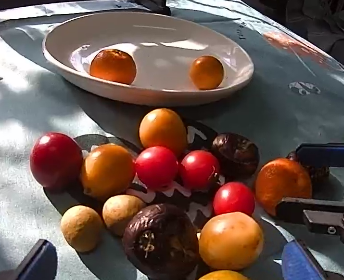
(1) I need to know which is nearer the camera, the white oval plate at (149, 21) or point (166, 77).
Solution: Point (166, 77).
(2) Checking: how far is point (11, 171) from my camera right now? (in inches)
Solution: 7.9in.
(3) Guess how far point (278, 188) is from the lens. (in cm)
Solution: 19.9cm.
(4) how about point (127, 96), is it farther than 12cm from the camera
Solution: Yes.
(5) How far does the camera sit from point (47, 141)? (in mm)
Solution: 188mm.
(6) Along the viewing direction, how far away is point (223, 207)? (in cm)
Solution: 19.1cm.
